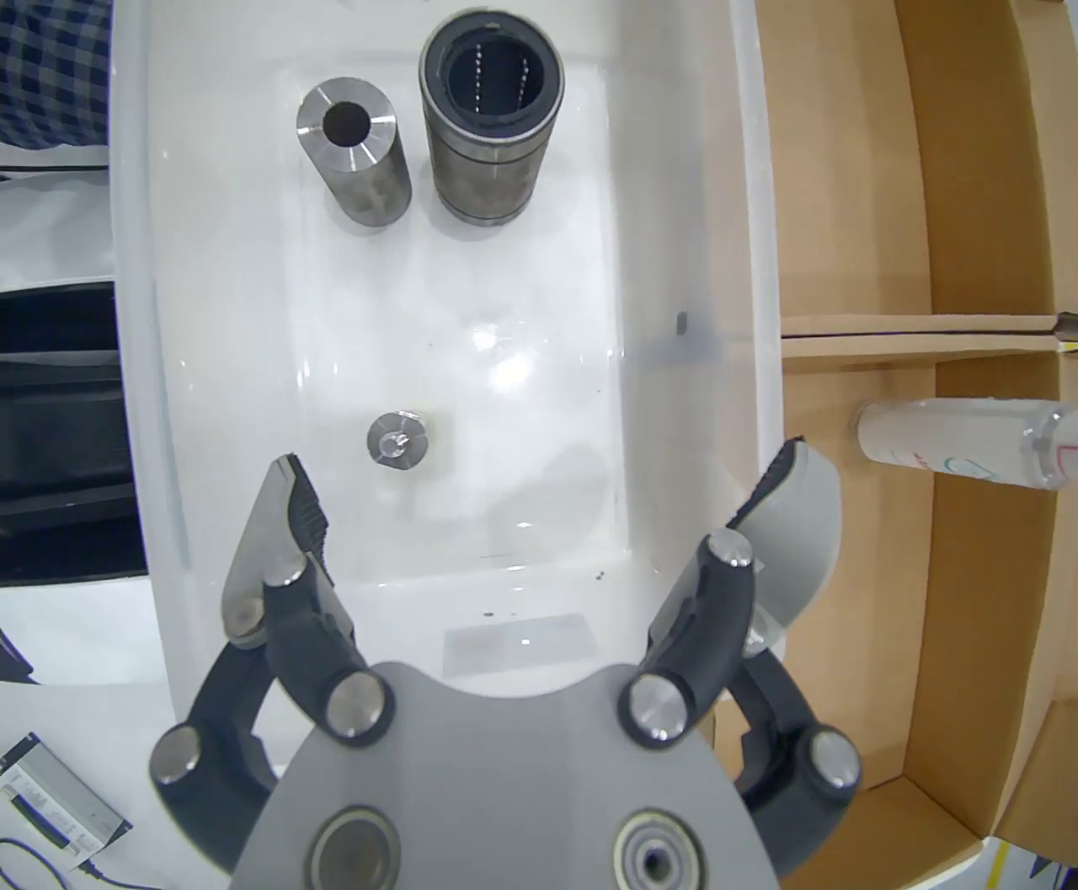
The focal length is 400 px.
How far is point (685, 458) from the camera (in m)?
0.18
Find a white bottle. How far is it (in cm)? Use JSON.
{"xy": [950, 442], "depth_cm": 18.3}
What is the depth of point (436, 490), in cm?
21.3
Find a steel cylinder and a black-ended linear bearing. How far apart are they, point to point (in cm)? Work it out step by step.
Steel cylinder: pixel (354, 163), depth ~ 15.1 cm
Black-ended linear bearing: pixel (488, 120), depth ~ 13.7 cm
Difference in the image plane ~ 5.3 cm
Depth difference = 15.1 - 13.7 = 1.4 cm
Distance = sqrt(difference in the image plane**2 + depth difference**2) = sqrt(5.3**2 + 1.4**2) = 5.5 cm
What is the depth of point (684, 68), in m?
0.15
